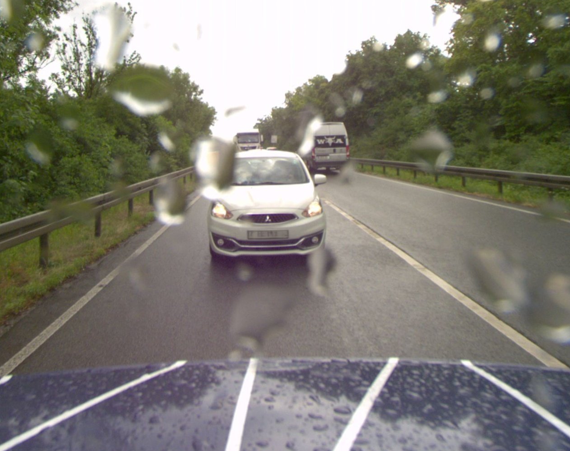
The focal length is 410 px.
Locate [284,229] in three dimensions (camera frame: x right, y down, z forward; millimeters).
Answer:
(-35, 30, 5785)

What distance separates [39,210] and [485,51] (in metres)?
19.5

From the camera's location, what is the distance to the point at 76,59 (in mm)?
20765

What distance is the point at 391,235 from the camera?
25.7 feet

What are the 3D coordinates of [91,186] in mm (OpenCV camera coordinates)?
(-5414, -1077, 11075)

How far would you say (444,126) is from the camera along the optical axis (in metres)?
20.4

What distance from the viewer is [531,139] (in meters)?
17.3

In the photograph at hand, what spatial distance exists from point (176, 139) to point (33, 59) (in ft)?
40.1

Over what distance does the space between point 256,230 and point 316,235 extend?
3.79 ft

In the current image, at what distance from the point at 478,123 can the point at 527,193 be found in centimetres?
721

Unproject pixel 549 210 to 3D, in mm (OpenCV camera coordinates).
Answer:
(6006, -412, 10032)

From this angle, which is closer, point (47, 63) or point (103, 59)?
point (47, 63)

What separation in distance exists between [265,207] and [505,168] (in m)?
12.8

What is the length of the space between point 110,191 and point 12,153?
394cm

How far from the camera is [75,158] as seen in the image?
1155cm

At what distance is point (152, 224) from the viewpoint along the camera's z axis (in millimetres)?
8915

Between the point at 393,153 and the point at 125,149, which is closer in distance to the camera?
the point at 125,149

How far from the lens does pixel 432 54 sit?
41.7 meters

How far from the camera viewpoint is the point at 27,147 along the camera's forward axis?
10220 millimetres

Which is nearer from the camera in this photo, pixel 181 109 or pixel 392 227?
pixel 392 227

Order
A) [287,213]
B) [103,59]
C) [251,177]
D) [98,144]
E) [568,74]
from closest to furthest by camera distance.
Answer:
[287,213] → [251,177] → [98,144] → [568,74] → [103,59]

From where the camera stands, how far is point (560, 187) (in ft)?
31.8

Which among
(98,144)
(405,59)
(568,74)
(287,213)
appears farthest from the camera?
(405,59)
